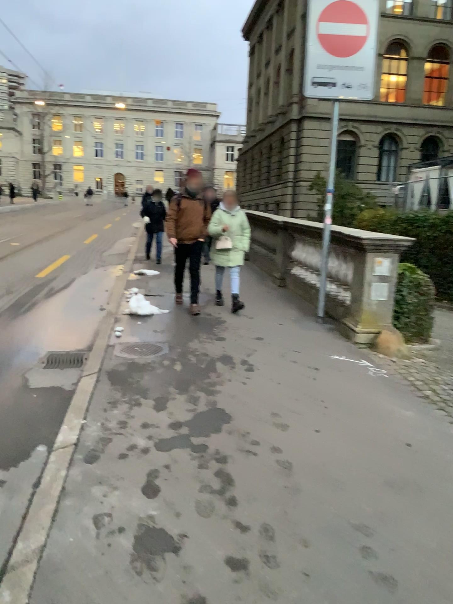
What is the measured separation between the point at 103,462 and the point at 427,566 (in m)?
1.65

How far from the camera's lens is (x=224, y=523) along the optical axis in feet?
7.39

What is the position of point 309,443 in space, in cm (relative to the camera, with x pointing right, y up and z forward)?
(50, -88, 298)

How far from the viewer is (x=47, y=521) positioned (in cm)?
226

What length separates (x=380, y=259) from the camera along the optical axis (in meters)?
5.00

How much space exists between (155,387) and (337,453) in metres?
1.47

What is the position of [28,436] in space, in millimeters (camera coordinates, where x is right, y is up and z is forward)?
(-1237, -885, 3150)

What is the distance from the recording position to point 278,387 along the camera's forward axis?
3822mm

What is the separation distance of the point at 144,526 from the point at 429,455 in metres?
1.69

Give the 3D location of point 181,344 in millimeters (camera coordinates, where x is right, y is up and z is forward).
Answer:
(-414, -463, 4734)

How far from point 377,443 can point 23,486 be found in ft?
6.57

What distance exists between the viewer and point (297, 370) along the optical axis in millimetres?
4176

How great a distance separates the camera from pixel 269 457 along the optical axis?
2.81m

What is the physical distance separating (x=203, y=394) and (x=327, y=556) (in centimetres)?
172

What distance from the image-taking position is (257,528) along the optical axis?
2.23 metres

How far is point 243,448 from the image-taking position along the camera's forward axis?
2906 mm

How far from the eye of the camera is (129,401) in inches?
138
